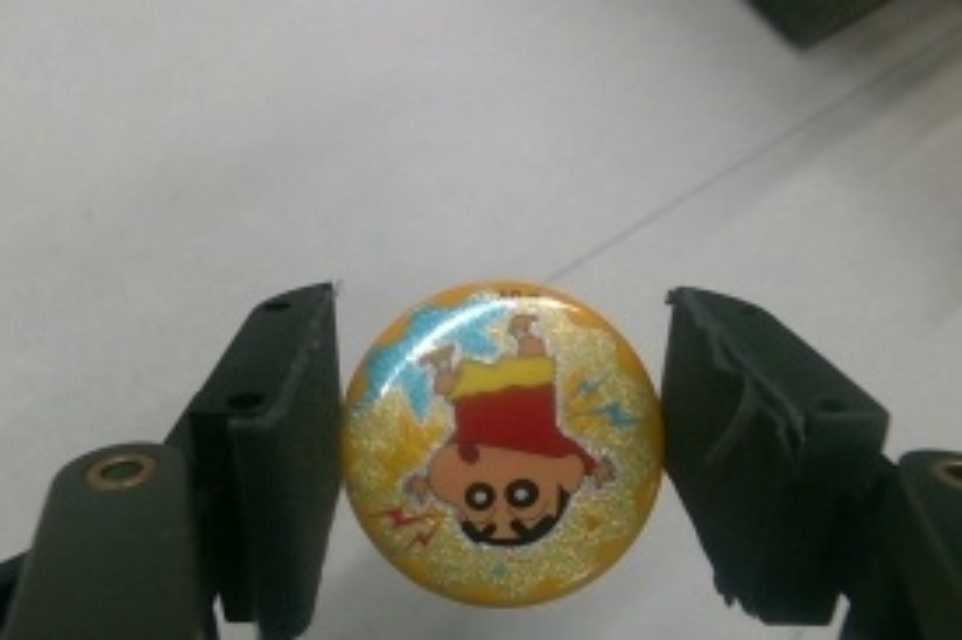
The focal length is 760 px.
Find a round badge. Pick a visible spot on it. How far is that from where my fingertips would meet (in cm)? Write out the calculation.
Where the fingertips would meet: at (485, 387), depth ≈ 10.8 cm
Round badge: at (498, 410), depth ≈ 9.2 cm
Ahead = object depth − fingertip depth = 9.2 − 10.8 = -1.6 cm
Right of the fingertips ≈ 0.1 cm
Down from the fingertips ≈ 0.4 cm
Straight-line distance = √(ahead² + right² + down²) = √((-1.6)² + 0.1² + 0.4²) = 1.7 cm
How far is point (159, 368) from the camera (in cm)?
15.7
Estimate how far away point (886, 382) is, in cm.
17.9
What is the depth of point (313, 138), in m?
0.183
